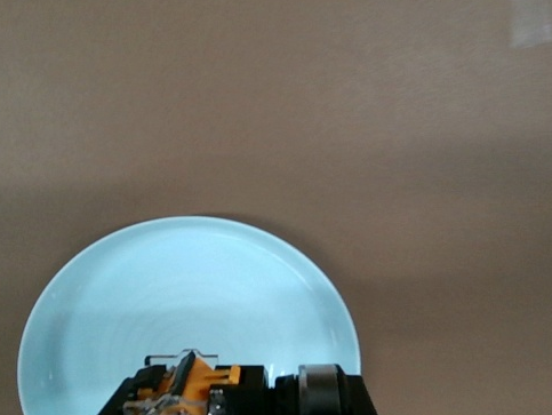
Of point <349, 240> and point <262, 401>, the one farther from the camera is point <349, 240>.
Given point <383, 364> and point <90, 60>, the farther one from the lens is point <383, 364>.
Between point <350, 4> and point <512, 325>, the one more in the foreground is point <350, 4>.
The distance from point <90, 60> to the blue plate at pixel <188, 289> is 13.0 centimetres.
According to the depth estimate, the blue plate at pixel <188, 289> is 24.5 centimetres from the camera.
